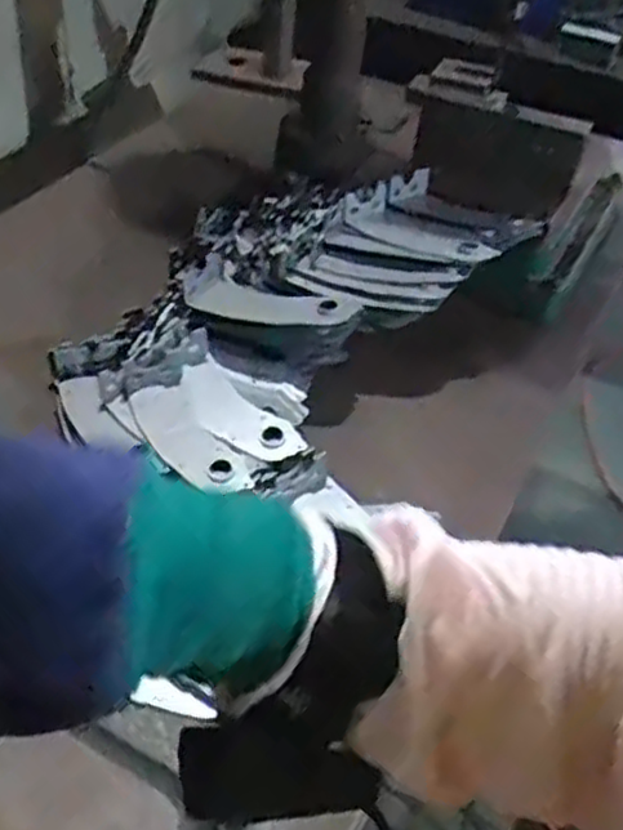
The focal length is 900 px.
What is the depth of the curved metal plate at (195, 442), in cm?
87.7
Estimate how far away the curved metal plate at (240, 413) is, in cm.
91.2
